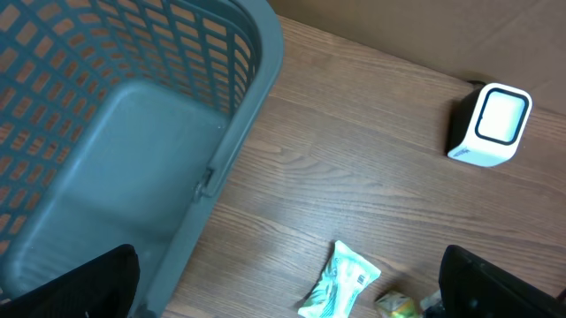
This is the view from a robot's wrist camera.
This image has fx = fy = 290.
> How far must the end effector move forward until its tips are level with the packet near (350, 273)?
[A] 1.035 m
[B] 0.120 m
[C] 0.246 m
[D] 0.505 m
[C]
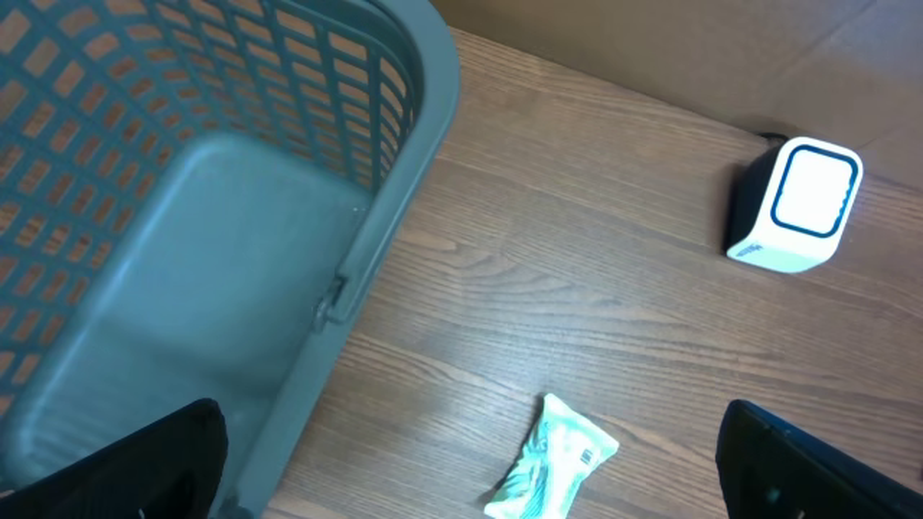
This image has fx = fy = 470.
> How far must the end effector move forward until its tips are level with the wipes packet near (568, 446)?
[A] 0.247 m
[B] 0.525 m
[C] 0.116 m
[A]
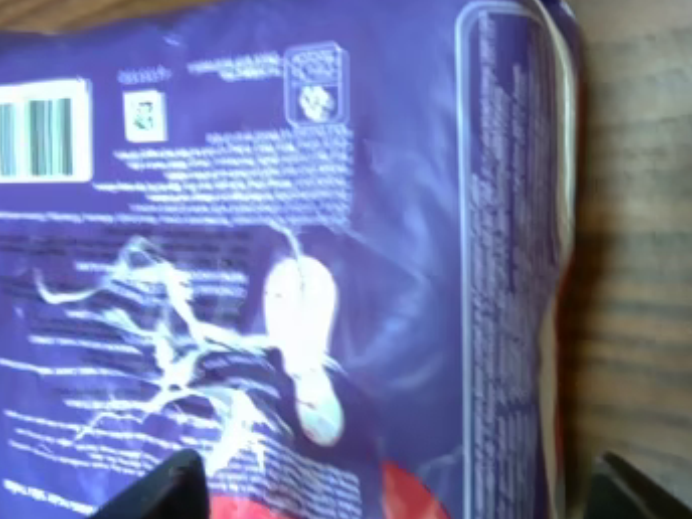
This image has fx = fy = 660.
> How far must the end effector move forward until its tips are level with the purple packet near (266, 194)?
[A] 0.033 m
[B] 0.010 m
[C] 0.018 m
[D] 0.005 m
[A]
